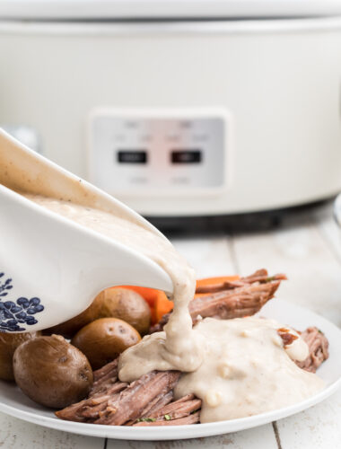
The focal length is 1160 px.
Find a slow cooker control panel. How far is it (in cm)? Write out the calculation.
Position in the image: (158, 152)
Endpoints: (90, 150), (226, 152)
Size in the image = √((226 - 90)² + (152 - 150)²) = 136 px
True size ≈ 12.9 cm
Depth = focal length × true size / size in the image = 1160 × 12.9 / 136 = 110.0 cm
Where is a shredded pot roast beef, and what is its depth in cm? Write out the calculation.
Position in the image: (161, 385)
Endpoints: (72, 420), (284, 277)
Size in the image = √((284 - 72)² + (420 - 277)²) = 256 px
True size ≈ 15.5 cm
Depth = focal length × true size / size in the image = 1160 × 15.5 / 256 = 70.2 cm
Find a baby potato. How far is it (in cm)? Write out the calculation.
Position in the image: (52, 371)
Endpoints: (15, 351), (88, 391)
Size in the image = √((88 - 15)² + (391 - 351)²) = 83 px
True size ≈ 5.1 cm
Depth = focal length × true size / size in the image = 1160 × 5.1 / 83 = 71.3 cm
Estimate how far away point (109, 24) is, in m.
1.06
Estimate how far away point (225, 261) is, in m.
1.08
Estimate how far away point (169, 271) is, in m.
0.69
